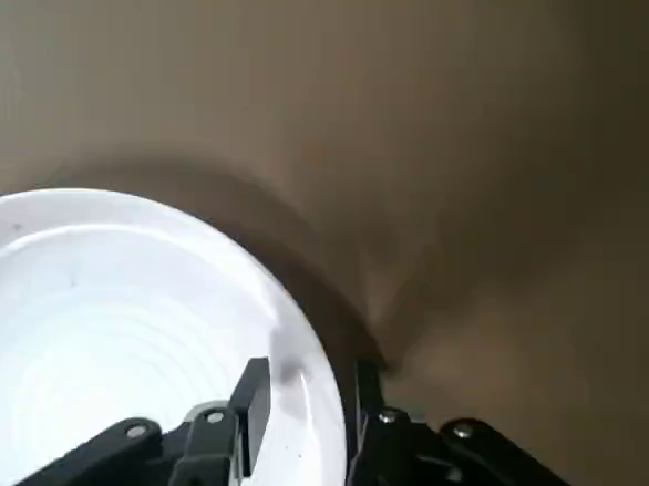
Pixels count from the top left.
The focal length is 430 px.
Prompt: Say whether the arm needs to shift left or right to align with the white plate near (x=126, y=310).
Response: left

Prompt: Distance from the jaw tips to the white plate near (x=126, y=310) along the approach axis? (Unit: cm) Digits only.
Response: 1.5

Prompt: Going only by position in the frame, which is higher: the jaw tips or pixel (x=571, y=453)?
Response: the jaw tips

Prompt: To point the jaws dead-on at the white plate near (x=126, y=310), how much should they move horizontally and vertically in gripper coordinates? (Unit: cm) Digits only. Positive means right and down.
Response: -7.5, -2.1

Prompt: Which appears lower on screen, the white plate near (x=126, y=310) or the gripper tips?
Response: the gripper tips

